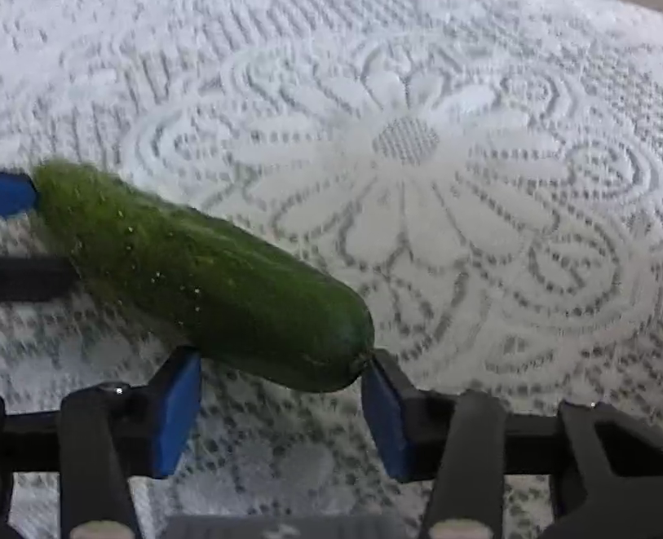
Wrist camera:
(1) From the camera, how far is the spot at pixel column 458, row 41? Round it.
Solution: 35 centimetres.
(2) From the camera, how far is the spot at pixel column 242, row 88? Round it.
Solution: 31 centimetres.
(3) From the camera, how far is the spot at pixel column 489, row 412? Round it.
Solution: 9 centimetres.
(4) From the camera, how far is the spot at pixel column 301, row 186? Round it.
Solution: 25 centimetres.
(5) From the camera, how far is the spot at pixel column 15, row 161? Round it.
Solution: 27 centimetres.
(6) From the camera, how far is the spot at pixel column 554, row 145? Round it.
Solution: 28 centimetres.
